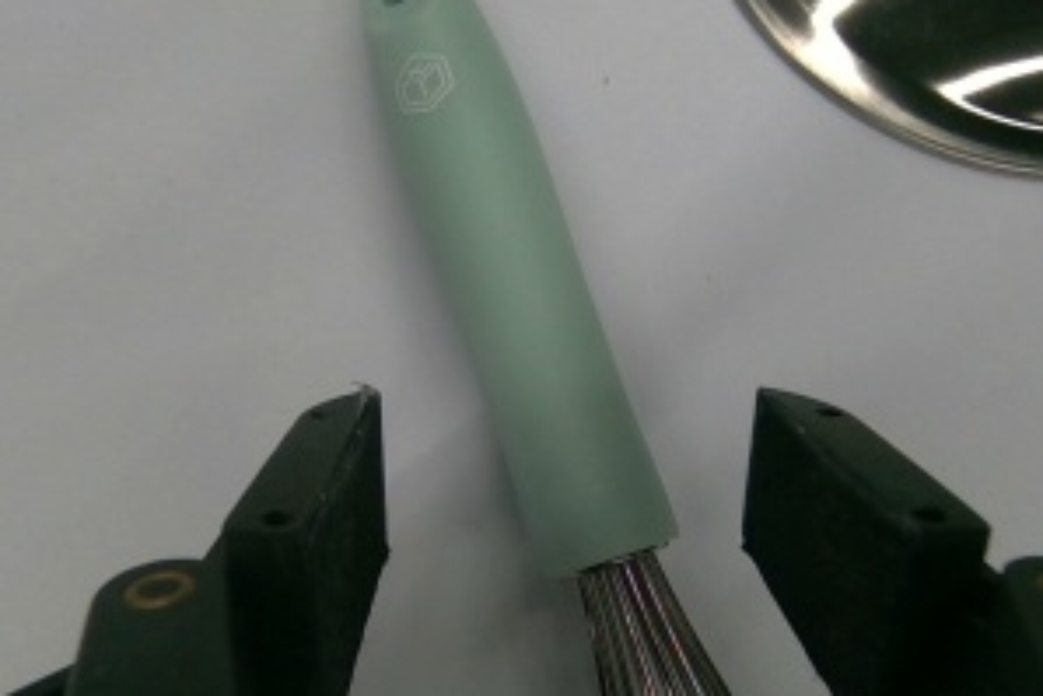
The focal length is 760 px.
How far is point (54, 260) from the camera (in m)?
0.143
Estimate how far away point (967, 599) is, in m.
0.068
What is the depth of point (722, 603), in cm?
13.6
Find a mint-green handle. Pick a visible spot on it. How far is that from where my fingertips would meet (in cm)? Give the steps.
Where the fingertips would meet: at (559, 449), depth ≈ 11.2 cm
Mint-green handle: at (589, 491), depth ≈ 11.1 cm
Ahead = object depth - fingertip depth = 11.1 - 11.2 = -0.1 cm
Right of the fingertips ≈ 0.4 cm
Down from the fingertips ≈ 0.6 cm
Straight-line distance = sqrt(ahead^2 + right^2 + down^2) = sqrt((-0.1)^2 + 0.4^2 + 0.6^2) = 0.7 cm
